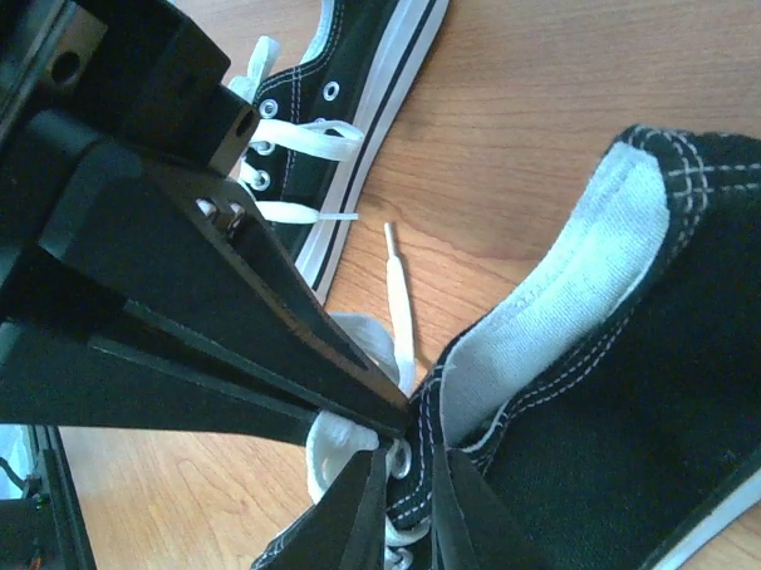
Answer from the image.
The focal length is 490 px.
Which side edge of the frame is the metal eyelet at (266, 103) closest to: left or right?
left

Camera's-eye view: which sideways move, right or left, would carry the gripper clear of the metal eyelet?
right

